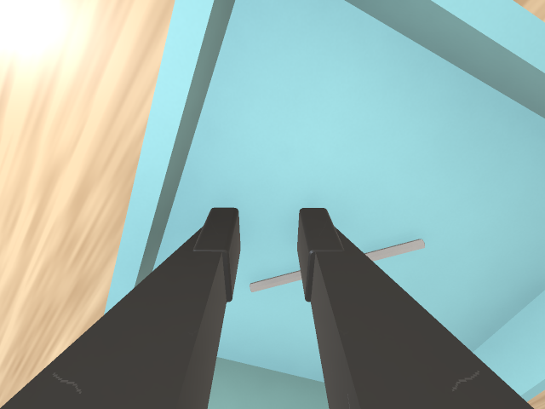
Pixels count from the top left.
<question>Can you tell if the spot at (x=126, y=13) is more than 3.8cm away from the camera? Yes or no?</question>
<answer>yes</answer>
<question>What is the distance between the camera and the tray at (x=359, y=150)?</question>
<answer>approx. 9.2cm</answer>
<question>What's the straight distance from the spot at (x=140, y=271) over to the tray at (x=359, y=150)?</question>
<answer>approx. 8.3cm</answer>
<question>From where this photo was taken, how far away is the spot at (x=470, y=348)?</question>
<answer>approx. 14.2cm</answer>
